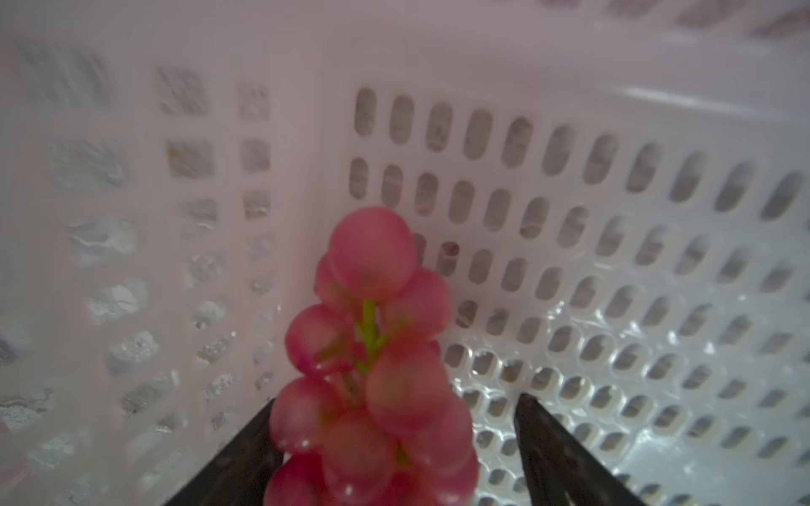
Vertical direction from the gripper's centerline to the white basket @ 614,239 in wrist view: up
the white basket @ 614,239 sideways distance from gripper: 5 centimetres right
